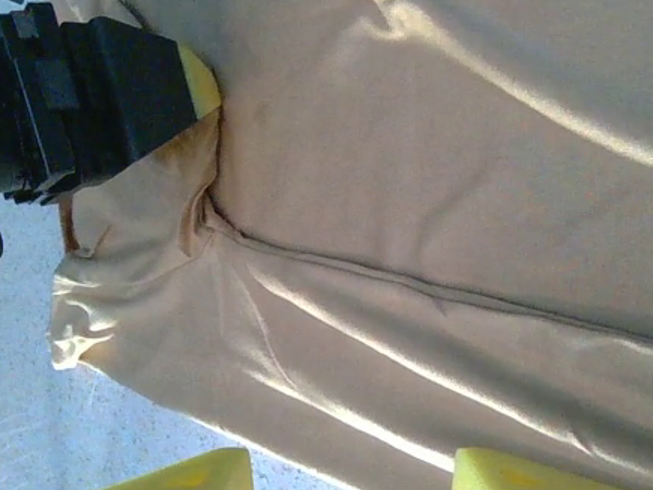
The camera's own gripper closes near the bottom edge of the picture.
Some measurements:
Question: How much approach distance remains between the fingertips and the tan cloth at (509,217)? In inches, please. Say it as you would aloud.
Answer: five inches

Question: Where's the tan cloth relative to the claw, left or right?
Answer: right

